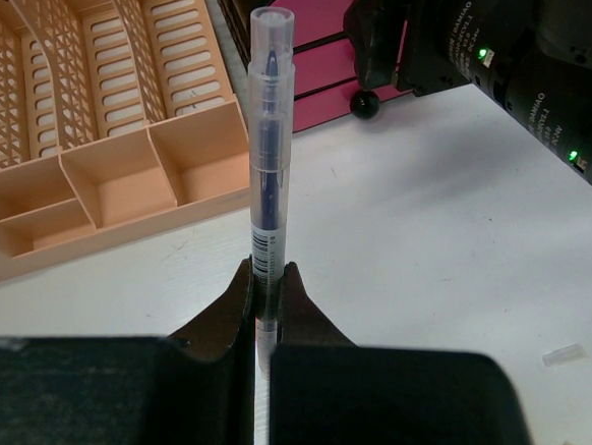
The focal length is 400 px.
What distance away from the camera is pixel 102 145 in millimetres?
348

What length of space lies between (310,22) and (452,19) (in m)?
0.14

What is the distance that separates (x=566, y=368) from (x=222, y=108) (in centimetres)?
37.7

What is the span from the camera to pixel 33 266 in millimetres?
390

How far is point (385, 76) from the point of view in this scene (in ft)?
0.82

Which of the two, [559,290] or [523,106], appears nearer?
[523,106]

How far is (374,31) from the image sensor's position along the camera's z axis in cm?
22.4

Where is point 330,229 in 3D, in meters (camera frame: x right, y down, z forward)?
(0.034, 0.007, 0.399)

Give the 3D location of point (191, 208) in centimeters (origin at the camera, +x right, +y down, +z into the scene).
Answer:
(-9.9, -1.4, 37.8)

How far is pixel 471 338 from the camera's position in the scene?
0.36 m

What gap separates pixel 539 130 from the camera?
0.525 feet

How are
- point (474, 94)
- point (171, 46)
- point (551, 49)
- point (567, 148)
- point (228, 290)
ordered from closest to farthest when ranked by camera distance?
point (228, 290)
point (551, 49)
point (567, 148)
point (474, 94)
point (171, 46)

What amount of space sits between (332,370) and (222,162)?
0.41 metres

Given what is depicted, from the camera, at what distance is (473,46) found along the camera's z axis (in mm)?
181

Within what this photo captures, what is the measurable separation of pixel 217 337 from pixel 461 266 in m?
0.35

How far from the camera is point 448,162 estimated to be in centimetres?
41.7

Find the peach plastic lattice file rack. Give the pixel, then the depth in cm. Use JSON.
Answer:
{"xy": [117, 168], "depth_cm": 38.6}

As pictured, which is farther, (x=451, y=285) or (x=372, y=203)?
(x=372, y=203)

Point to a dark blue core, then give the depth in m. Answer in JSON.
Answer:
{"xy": [270, 148], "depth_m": 0.089}
